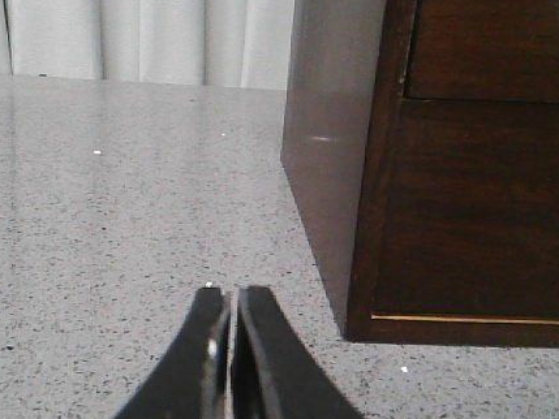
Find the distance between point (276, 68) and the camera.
About 76.6 centimetres.
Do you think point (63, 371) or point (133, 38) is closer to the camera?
Point (63, 371).
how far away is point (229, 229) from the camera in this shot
About 40.4 centimetres.
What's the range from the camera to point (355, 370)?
About 28.9 centimetres.
